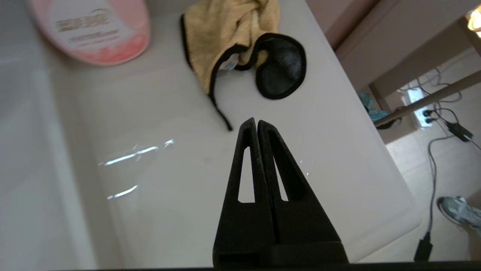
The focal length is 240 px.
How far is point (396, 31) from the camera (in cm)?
60.1
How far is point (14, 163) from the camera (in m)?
0.27
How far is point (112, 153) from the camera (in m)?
0.28
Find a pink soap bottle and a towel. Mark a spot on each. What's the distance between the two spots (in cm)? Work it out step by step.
Pink soap bottle: pixel (107, 19), depth ≈ 24.2 cm
Towel: pixel (233, 40), depth ≈ 28.4 cm
Offset across the image ≈ 12.6 cm
Depth offset = 28.4 − 24.2 = 4.2 cm
Straight-line distance = √(offset across the image² + depth offset²) = √(12.6² + 4.2²) = 13.3 cm
